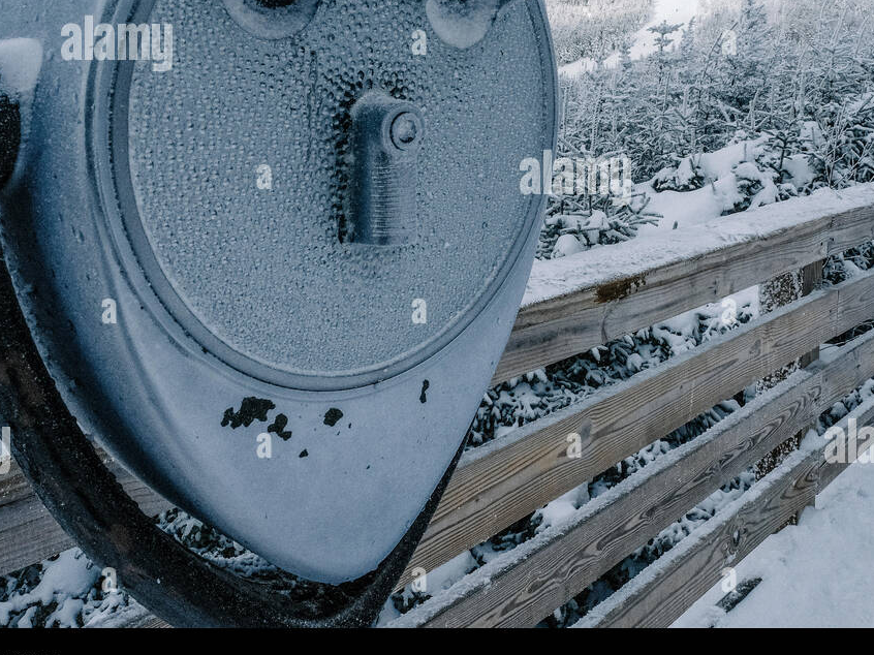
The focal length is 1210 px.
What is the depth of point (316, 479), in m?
1.876
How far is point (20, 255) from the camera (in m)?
1.754
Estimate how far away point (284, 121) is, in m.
1.780
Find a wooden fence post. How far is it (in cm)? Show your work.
Position in the image: (771, 304)
Opposite edges: (791, 522), (794, 272)
Span in pixels = √((794 − 791)² + (522 − 272)²) = 250 px
True span ≈ 79.8 cm
Depth = focal length × true span ÷ span in pixels = 1210 × 79.8 ÷ 250 = 386.2 cm
